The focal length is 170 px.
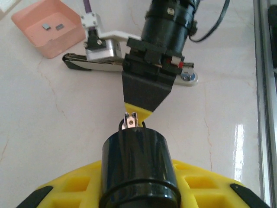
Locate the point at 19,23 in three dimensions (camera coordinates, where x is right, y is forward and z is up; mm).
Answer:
(-319, 451, 214)

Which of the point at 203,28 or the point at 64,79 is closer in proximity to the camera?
the point at 64,79

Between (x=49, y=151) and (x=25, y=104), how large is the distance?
12.6 cm

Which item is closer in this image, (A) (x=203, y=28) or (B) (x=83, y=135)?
(B) (x=83, y=135)

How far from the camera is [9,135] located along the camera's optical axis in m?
0.315

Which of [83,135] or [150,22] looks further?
[83,135]

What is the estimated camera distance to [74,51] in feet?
1.358

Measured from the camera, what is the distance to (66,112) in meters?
0.328

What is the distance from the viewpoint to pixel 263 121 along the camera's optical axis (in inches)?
11.25

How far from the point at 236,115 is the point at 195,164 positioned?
0.113 m

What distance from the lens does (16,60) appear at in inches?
16.34

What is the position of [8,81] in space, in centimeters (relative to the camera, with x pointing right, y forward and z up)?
(-29.8, 38.4, 5.1)

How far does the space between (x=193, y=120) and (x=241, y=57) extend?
0.606 ft

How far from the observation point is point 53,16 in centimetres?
49.2

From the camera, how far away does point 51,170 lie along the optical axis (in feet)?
0.908

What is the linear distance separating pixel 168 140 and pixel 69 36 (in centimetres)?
32.4

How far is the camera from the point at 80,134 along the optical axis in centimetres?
30.4
